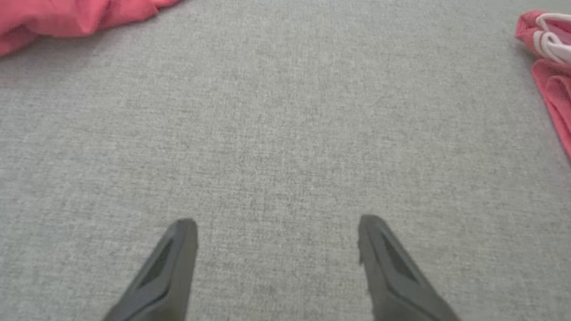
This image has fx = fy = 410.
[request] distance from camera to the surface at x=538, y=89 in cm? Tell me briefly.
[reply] About 21.4 cm from the camera.
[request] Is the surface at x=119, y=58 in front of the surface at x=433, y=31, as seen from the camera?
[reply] Yes.
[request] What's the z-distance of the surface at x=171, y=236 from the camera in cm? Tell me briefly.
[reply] 9.4 cm from the camera.
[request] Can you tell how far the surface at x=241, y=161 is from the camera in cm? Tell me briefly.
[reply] It's about 16.1 cm away.
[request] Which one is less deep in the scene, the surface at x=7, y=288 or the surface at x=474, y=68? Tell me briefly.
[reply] The surface at x=7, y=288 is in front.
